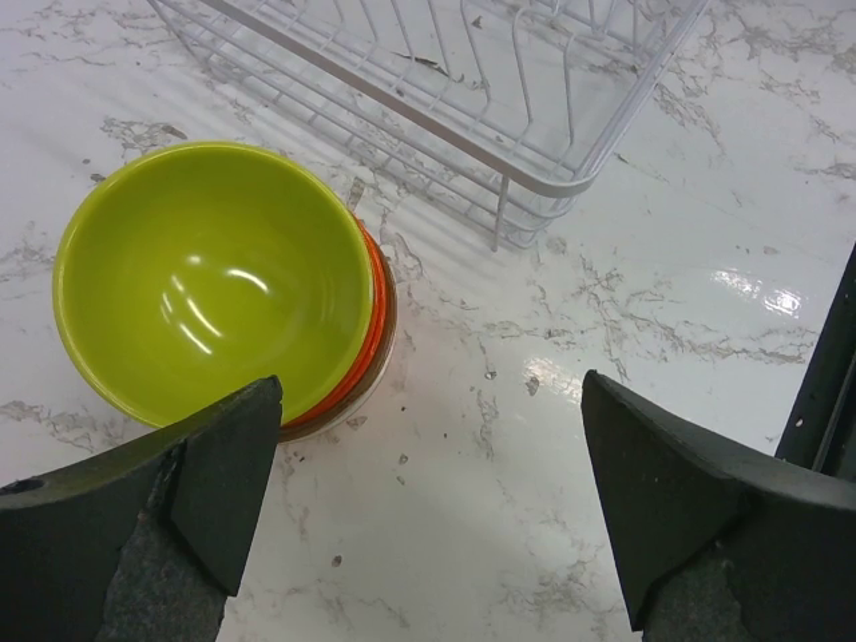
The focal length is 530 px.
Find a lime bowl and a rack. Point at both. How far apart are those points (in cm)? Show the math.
Lime bowl: pixel (207, 274), depth ≈ 22.6 cm
Rack: pixel (535, 181), depth ≈ 21.7 cm
Difference across the image ≈ 14.5 cm
Depth difference = 22.6 − 21.7 = 0.9 cm
Straight-line distance = √(difference across the image² + depth difference²) = √(14.5² + 0.9²) = 14.5 cm
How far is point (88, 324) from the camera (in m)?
0.188
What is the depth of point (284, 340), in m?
0.224
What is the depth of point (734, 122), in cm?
36.4
